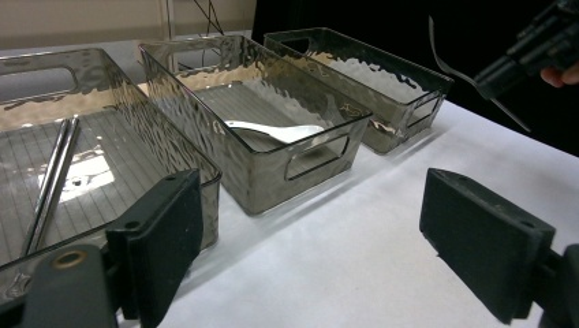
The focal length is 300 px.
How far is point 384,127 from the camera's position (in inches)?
14.62

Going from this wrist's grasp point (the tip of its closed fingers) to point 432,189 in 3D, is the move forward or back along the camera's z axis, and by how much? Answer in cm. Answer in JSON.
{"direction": "back", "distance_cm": 2.3}

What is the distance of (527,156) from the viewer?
0.444 metres

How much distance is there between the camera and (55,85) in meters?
0.351

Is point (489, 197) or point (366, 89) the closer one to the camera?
point (489, 197)

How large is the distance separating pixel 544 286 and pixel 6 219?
1.094 feet

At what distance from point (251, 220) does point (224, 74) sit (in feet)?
0.935

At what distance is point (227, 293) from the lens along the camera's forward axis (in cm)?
22.1

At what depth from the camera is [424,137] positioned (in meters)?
0.441

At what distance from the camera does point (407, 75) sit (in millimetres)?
474

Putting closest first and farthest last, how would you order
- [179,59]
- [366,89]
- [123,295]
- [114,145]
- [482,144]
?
[123,295] < [114,145] < [366,89] < [179,59] < [482,144]

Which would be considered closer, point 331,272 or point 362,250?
point 331,272

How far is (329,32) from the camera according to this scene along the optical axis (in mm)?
556

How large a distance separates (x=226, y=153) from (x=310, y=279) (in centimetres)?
13.1

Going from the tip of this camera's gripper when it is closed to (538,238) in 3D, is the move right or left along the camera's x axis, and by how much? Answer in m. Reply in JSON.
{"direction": "right", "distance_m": 0.041}

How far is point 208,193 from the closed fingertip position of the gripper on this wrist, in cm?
11.3

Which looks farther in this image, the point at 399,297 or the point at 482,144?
the point at 482,144

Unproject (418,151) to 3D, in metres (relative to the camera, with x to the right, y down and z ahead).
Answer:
(0.179, -0.018, 0.411)

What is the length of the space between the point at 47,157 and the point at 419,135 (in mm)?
466

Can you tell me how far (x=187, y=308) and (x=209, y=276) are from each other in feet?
0.089

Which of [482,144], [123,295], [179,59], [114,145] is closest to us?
[123,295]

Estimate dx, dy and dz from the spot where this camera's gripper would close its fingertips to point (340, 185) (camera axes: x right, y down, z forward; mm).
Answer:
(48, 16, 219)

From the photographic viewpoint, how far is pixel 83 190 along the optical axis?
27.2 cm

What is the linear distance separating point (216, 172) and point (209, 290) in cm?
8.9

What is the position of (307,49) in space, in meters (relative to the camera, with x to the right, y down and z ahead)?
(0.035, -0.215, 0.558)

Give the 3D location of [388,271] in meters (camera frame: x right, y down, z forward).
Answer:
(0.085, 0.092, 0.255)

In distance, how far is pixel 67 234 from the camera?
236 millimetres
